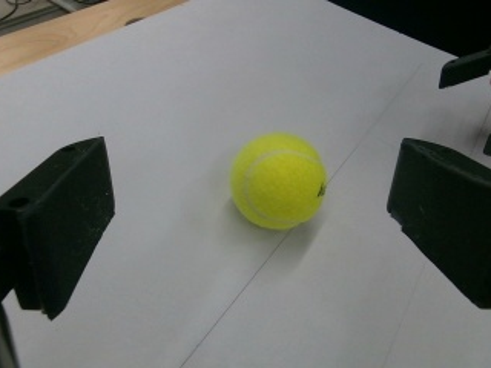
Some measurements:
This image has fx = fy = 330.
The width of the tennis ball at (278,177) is 6.1 cm.
